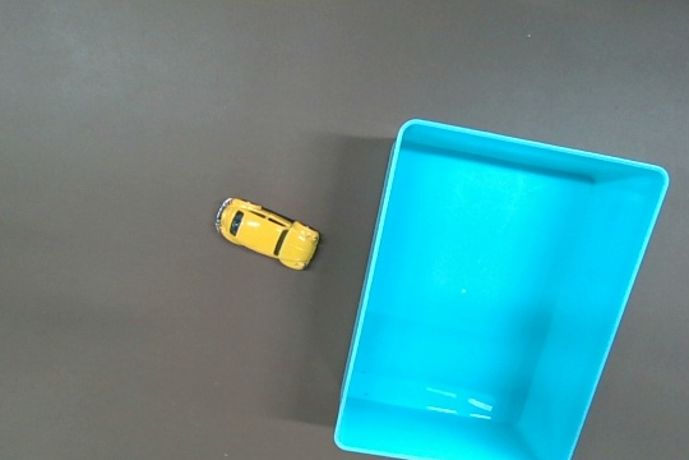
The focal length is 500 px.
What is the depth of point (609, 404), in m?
0.59
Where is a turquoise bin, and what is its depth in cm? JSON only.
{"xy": [509, 244], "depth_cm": 54.3}
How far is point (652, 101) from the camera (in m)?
0.51
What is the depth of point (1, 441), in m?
0.62
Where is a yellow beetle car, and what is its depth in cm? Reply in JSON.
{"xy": [245, 224], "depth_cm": 51.1}
